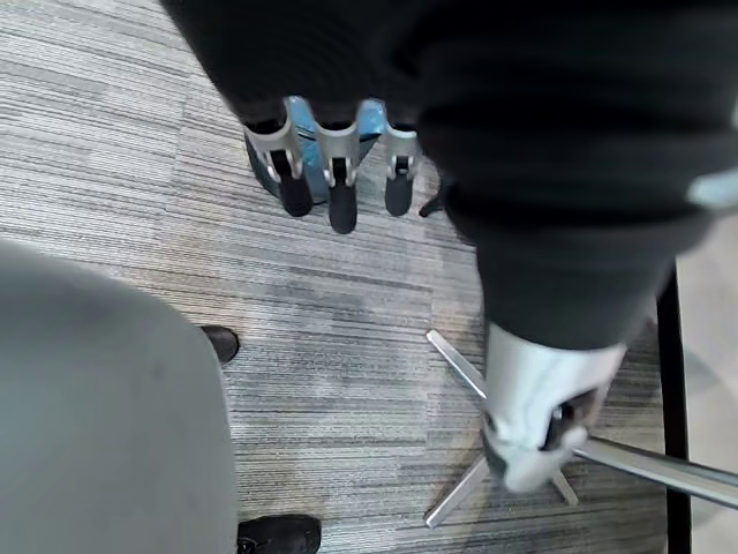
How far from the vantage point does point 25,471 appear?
8.4cm

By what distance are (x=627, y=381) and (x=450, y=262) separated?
0.50 m

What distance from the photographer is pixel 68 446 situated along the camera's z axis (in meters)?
0.09

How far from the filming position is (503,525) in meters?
0.65

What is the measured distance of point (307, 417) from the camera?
1.838 feet

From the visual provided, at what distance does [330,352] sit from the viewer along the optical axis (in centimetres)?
58.9

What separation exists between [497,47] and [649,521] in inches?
42.19

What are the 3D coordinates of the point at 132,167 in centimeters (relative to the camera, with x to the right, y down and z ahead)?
(-37.0, -17.9, 52.5)

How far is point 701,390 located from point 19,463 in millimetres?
1055

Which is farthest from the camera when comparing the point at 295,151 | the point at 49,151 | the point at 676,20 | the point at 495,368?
the point at 49,151

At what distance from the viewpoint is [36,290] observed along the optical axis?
0.352ft

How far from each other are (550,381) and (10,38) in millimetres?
812

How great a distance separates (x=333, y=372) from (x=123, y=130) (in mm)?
492

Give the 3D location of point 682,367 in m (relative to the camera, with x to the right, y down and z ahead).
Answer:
(0.697, 0.183, 0.806)

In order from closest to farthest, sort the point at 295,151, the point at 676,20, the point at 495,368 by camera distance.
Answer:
the point at 676,20, the point at 495,368, the point at 295,151

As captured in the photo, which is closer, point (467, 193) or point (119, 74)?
point (467, 193)

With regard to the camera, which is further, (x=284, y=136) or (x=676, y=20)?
(x=284, y=136)

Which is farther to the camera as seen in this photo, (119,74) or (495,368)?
(119,74)

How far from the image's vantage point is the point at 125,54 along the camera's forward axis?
0.55m

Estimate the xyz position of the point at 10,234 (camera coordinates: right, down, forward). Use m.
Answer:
(-0.491, -0.071, 0.462)

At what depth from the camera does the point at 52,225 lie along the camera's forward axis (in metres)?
0.48

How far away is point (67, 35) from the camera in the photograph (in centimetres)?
52.2

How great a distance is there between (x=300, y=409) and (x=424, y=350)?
243 mm
